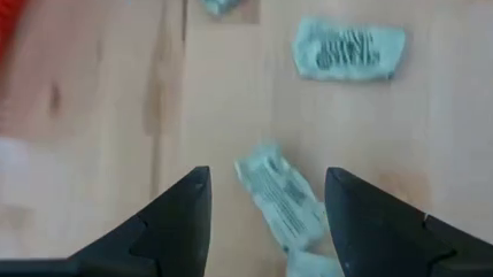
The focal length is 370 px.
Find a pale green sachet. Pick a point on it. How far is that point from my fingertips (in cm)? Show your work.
Where the fingertips would meet: at (269, 183), depth ≈ 11.0 cm
Pale green sachet: at (340, 53), depth ≈ 19.3 cm
Forward = object depth - fingertip depth = 19.3 - 11.0 = 8.3 cm
Right of the fingertips ≈ 4.4 cm
Down from the fingertips ≈ -5.3 cm
Distance = √(forward² + right² + down²) = √(8.3² + 4.4² + (-5.3)²) = 10.8 cm
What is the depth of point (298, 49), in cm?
20.0
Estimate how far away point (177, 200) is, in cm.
8.2
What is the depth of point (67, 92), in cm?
22.9
